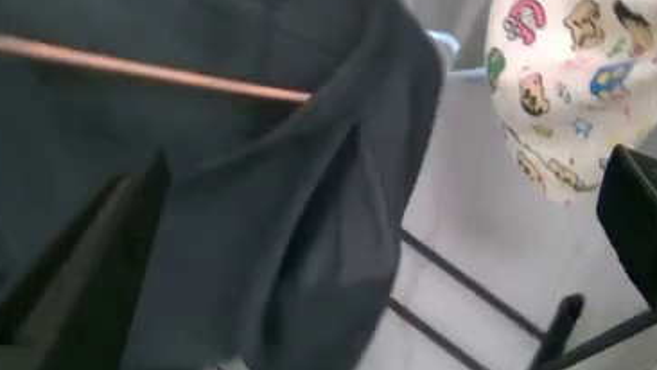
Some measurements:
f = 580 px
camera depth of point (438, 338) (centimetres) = 114
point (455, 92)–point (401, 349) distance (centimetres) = 68
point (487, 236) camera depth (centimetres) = 128
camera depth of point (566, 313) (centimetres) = 118
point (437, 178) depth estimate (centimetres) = 134
